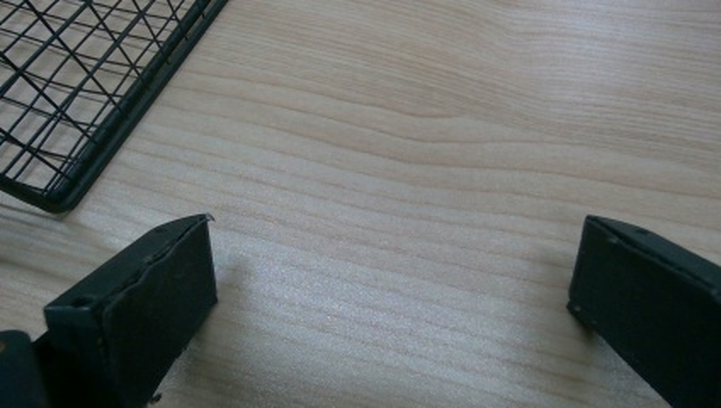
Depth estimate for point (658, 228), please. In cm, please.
That's 10.5 centimeters.
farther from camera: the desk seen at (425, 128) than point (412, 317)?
Yes.
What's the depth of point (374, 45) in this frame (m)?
Approximately 0.137 meters.
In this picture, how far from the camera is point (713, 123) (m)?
Maybe 0.121 meters.
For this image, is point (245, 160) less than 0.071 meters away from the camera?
No.
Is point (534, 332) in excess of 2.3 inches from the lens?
Yes.
